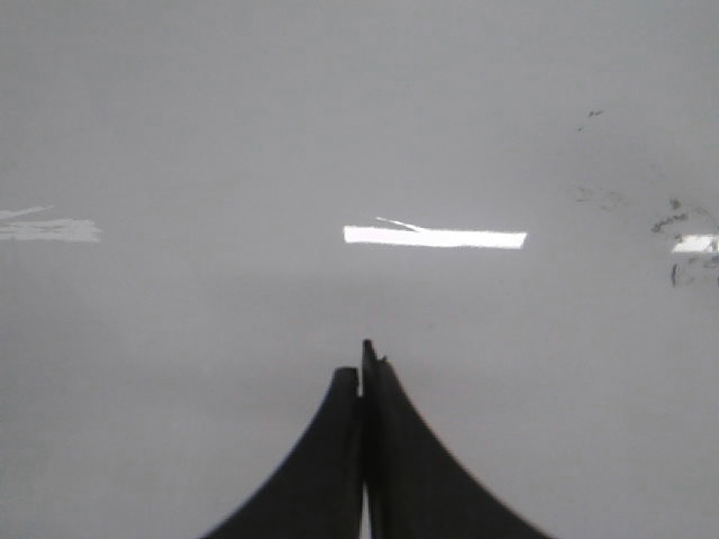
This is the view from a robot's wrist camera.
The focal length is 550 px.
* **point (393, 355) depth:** 37.3 centimetres
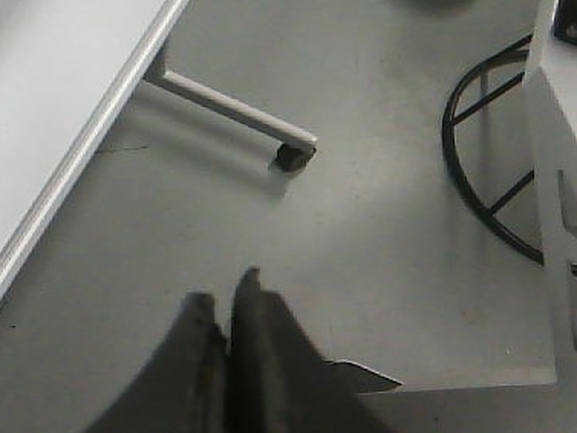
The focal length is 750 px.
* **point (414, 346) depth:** 118.9 centimetres
